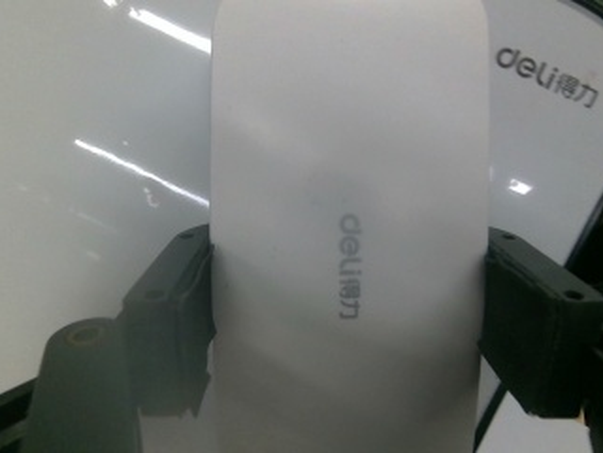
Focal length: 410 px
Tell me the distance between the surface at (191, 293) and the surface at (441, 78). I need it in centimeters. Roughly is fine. 7
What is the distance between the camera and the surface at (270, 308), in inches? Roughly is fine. 3
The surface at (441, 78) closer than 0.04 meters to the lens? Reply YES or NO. NO
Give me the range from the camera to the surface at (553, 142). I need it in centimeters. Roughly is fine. 11
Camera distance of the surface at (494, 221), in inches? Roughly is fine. 5
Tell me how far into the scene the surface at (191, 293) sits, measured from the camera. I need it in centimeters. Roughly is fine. 7
